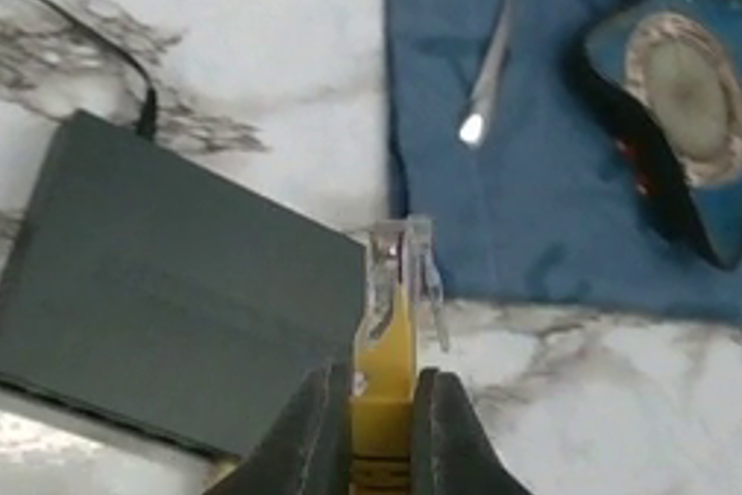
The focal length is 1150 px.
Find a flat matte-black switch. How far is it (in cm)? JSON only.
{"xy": [159, 297], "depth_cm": 40.7}
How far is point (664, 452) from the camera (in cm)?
59.0
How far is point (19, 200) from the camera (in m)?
0.409
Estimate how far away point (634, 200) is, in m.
0.606
